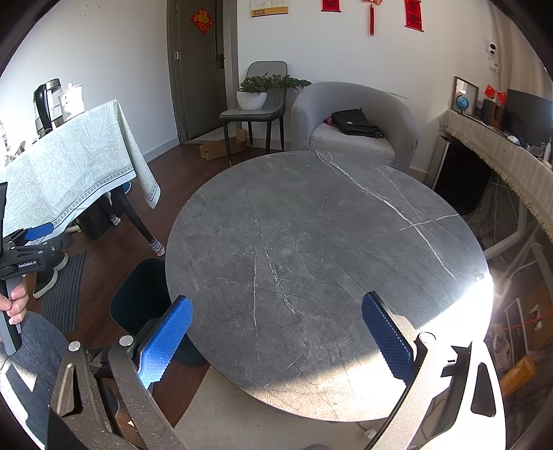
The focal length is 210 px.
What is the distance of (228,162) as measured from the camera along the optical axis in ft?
5.47

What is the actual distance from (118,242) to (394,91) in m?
2.11

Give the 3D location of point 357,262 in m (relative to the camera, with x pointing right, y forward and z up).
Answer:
(0.090, 0.221, -0.033)

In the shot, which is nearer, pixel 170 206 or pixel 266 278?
pixel 266 278

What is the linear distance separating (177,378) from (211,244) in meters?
0.59

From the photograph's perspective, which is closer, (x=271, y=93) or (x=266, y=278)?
(x=266, y=278)

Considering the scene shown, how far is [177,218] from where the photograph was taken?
282 millimetres

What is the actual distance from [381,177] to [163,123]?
231.7cm

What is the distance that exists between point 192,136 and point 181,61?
0.97 m

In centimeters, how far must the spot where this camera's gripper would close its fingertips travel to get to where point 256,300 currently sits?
6.8

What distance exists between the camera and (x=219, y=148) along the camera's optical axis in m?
1.72

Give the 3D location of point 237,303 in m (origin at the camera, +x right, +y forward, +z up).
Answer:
(-0.036, 0.187, -0.065)

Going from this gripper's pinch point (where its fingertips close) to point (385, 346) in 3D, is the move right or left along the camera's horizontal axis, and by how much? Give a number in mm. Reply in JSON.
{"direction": "right", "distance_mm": 50}

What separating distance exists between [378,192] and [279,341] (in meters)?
0.29

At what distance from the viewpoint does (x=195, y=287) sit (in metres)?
0.20

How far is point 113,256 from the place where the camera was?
898 millimetres

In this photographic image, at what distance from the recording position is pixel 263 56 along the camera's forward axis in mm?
1283

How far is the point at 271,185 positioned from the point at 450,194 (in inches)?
61.55

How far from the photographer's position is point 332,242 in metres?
0.24

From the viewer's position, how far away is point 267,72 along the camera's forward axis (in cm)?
129.6

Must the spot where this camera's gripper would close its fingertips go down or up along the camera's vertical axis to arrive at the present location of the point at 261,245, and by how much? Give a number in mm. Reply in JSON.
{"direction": "up", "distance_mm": 22}

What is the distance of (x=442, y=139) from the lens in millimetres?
1070

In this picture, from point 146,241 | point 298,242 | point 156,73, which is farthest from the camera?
point 156,73

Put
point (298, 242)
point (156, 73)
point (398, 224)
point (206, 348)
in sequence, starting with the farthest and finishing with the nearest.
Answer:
point (156, 73)
point (398, 224)
point (298, 242)
point (206, 348)

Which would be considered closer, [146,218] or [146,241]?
[146,241]

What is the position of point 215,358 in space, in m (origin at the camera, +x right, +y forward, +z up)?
(-0.050, 0.146, -0.102)

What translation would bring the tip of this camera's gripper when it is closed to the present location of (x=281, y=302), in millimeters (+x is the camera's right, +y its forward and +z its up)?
(4, 59, -27)
